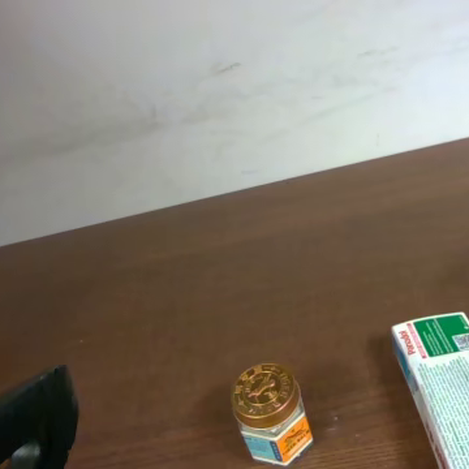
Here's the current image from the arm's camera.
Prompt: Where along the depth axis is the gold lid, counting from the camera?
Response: ~24.1 centimetres

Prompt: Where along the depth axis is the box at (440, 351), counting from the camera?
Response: ~26.7 centimetres

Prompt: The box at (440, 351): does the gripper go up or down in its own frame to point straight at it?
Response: down

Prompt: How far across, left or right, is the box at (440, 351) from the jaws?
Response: right by 10.0 centimetres

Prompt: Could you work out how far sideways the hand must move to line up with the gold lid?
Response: left by 1.0 centimetres

